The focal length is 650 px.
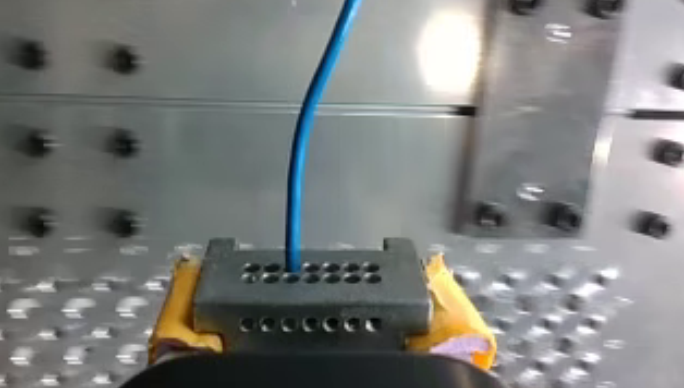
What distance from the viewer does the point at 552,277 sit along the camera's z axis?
0.910ft

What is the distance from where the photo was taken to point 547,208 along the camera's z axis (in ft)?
0.863

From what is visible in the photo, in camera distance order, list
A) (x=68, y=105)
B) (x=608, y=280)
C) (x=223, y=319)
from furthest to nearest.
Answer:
(x=608, y=280) > (x=68, y=105) > (x=223, y=319)

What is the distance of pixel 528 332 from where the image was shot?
0.282 metres

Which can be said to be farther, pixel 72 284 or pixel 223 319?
pixel 72 284

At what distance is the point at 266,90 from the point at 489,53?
83 mm

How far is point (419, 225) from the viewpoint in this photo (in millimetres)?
261

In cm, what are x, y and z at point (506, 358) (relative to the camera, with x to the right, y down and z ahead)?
(6.9, 7.0, 28.4)

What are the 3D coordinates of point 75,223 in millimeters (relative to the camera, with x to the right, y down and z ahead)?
(-99, 11, 238)

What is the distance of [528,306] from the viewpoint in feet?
0.918

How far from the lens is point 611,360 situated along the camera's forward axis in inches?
11.54

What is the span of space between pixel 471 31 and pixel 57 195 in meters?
0.162

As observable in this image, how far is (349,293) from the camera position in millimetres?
115

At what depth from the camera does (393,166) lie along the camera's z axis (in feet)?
0.827

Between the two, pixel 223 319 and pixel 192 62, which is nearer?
pixel 223 319

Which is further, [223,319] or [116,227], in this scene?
[116,227]

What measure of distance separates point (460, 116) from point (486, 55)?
24mm

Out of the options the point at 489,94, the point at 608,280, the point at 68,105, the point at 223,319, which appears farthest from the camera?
the point at 608,280

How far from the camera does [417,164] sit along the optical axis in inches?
9.98

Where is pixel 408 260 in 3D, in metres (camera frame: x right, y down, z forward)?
(0.013, 0.013, 0.125)

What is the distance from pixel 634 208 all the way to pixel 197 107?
0.586 ft

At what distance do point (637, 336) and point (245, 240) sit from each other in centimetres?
17.4

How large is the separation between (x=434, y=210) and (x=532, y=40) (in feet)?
0.236
